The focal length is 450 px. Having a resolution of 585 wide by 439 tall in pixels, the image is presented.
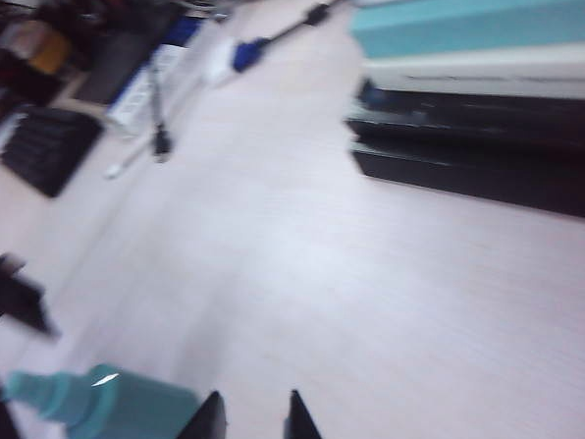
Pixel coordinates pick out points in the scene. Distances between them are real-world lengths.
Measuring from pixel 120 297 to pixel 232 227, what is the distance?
0.468 ft

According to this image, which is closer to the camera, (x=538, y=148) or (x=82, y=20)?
(x=538, y=148)

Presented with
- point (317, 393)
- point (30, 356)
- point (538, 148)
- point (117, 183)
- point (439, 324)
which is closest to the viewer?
point (538, 148)

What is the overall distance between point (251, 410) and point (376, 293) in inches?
4.26

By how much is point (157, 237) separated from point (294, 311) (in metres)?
0.211

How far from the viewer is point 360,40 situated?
0.847 feet

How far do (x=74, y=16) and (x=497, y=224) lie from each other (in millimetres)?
906

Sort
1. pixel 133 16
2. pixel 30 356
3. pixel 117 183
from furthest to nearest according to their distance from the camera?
1. pixel 133 16
2. pixel 117 183
3. pixel 30 356

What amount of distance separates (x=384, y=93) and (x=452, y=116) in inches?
2.14

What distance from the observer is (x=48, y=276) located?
1.841 feet

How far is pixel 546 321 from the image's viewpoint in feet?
0.689

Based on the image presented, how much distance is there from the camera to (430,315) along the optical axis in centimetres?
24.5

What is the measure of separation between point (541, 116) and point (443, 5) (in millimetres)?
71

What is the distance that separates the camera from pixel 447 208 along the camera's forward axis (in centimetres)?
27.3

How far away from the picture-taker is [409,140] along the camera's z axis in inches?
10.75

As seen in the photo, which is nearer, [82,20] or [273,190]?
[273,190]

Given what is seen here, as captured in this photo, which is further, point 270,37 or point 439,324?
point 270,37

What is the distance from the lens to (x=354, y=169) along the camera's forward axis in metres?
0.338

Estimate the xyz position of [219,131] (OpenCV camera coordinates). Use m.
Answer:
(-0.080, -0.097, 0.492)

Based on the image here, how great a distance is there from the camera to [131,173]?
1.873 ft

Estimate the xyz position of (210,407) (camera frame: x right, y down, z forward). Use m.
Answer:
(-0.016, 0.036, 0.087)

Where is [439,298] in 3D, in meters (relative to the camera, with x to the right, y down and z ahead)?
(0.082, 0.044, 0.247)

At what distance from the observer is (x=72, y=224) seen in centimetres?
60.1
